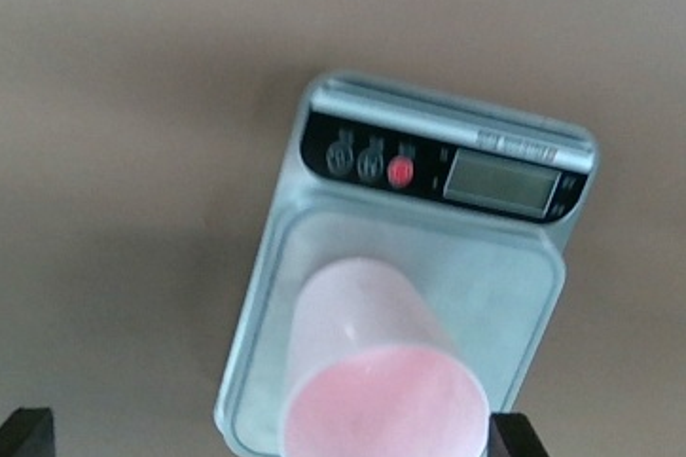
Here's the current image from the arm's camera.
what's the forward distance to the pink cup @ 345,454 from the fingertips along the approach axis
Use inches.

3.6in

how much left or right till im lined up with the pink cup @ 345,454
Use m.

0.019m right

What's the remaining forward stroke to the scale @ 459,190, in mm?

183mm

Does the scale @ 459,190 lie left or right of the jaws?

Right

